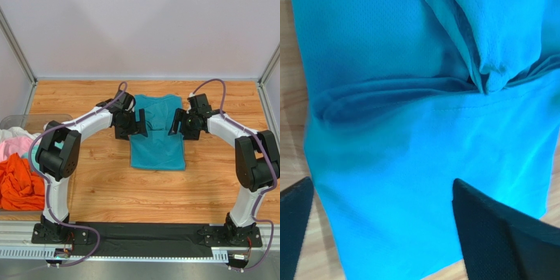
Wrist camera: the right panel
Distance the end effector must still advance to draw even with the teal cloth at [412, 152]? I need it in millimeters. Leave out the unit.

32

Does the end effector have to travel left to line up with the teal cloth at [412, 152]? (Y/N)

N.

